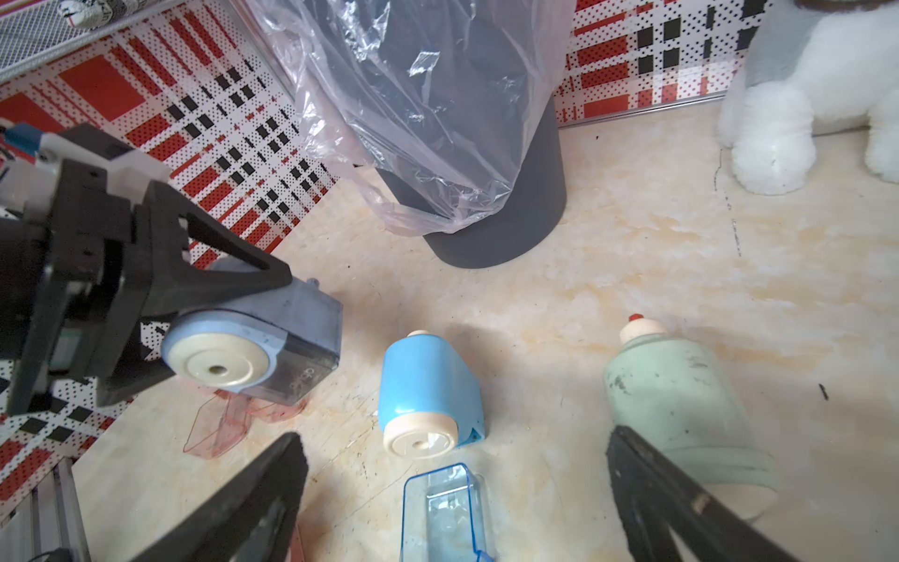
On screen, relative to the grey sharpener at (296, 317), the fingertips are lower.
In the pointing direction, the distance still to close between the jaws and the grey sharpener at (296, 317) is 4.1 in.
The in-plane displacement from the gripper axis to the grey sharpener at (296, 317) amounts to 4.0 in to the left and 0.9 in down.
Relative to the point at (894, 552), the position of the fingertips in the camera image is higher.
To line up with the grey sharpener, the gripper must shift left.
